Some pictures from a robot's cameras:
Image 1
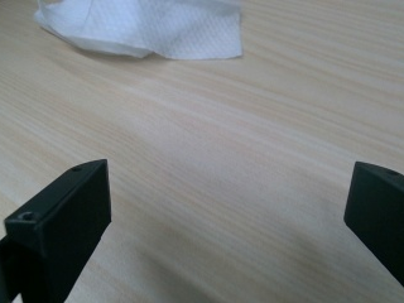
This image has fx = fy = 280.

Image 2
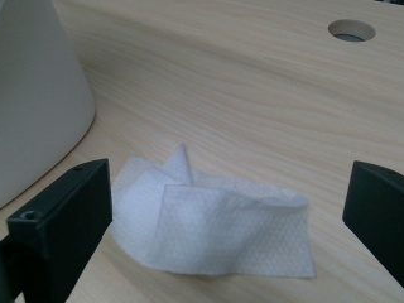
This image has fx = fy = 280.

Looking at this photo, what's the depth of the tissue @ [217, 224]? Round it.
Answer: 16 cm.
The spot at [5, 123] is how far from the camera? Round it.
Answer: 16 cm.
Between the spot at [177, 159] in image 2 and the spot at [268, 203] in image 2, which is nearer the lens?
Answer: The spot at [268, 203] in image 2.
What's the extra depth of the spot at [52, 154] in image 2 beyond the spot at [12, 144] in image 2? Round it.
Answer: 3 cm.
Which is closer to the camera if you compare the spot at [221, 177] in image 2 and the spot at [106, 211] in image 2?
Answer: The spot at [106, 211] in image 2.
